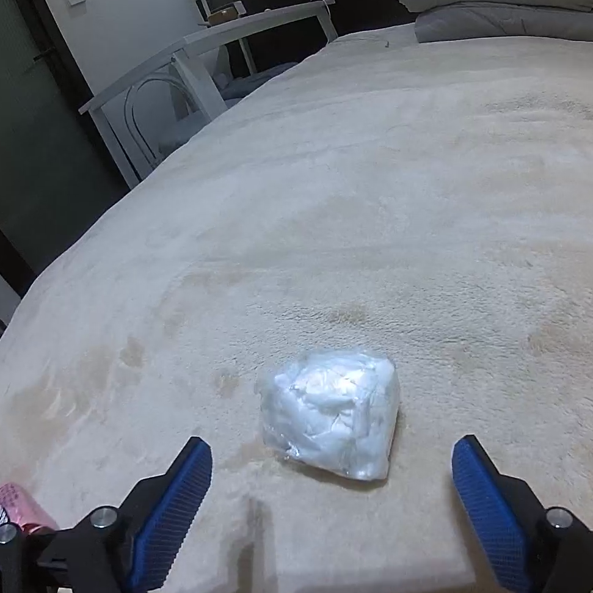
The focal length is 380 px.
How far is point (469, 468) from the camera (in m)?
0.099
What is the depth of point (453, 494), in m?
0.129
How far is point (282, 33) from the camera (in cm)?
131.7
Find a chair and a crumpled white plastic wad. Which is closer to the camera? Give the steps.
Chair: pixel (179, 132), depth ≈ 113.7 cm
Crumpled white plastic wad: pixel (331, 422), depth ≈ 13.1 cm
Comparison: 13.1 < 113.7
Closer: crumpled white plastic wad
